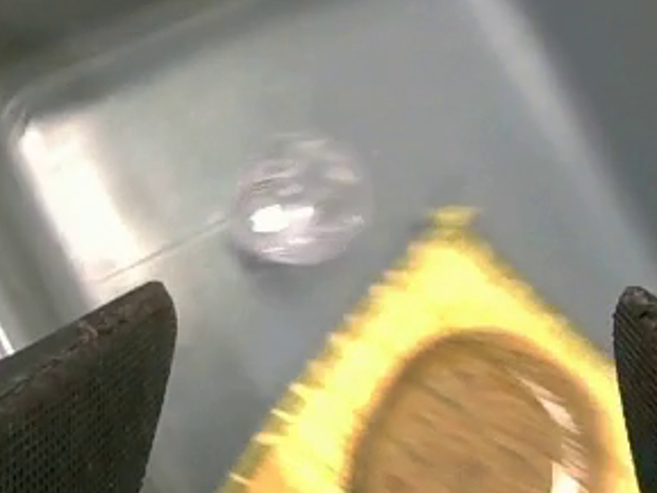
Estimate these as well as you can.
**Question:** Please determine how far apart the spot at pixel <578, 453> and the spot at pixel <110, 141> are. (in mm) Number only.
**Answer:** 310

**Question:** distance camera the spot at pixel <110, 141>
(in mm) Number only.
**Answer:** 488

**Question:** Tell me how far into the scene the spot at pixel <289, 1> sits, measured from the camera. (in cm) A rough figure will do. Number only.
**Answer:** 52

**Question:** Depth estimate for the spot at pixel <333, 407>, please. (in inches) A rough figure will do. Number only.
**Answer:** 19

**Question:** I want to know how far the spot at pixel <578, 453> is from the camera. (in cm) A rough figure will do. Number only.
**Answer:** 50

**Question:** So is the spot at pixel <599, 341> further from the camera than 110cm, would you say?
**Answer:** no

